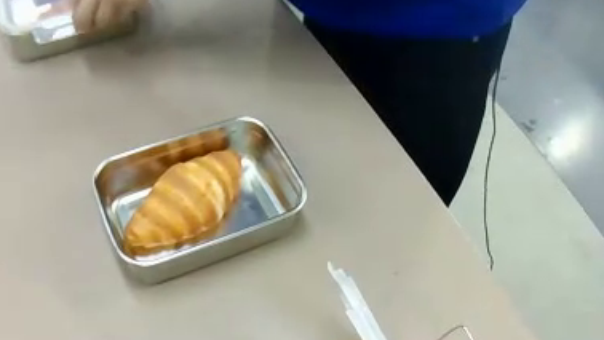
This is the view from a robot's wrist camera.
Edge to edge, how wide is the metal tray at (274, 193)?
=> 12.8 cm
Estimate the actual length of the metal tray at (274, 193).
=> 19.2 cm
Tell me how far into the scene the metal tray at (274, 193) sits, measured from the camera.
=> 59.8 cm
